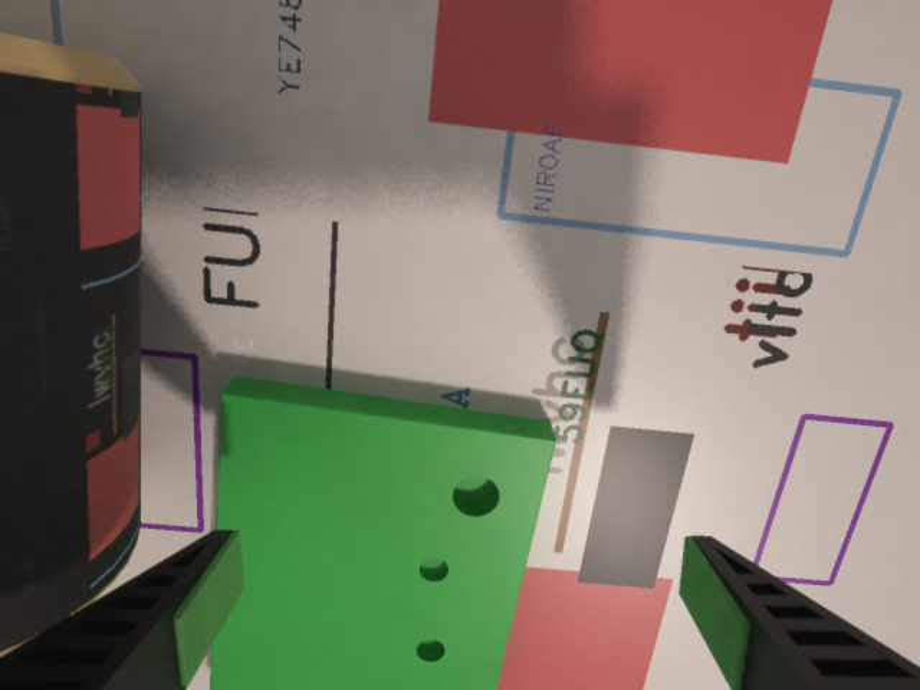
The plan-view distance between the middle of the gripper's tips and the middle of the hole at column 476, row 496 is 0.4 centimeters.
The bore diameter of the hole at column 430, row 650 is 0.8 centimeters.
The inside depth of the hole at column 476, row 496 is 0.6 centimeters.
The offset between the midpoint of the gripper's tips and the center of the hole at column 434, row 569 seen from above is 2.6 centimeters.
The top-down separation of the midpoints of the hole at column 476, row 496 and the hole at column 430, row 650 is 5.4 centimeters.
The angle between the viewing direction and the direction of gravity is 19 deg.
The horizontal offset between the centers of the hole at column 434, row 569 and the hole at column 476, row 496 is 2.6 centimeters.
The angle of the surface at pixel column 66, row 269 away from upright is 20 deg.
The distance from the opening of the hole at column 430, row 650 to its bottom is 0.4 centimeters.
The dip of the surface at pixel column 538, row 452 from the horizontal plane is 0 deg.
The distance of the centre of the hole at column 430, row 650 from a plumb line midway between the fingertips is 5.4 centimeters.
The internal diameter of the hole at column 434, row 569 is 0.8 centimeters.
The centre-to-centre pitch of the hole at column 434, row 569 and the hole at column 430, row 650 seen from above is 2.9 centimeters.
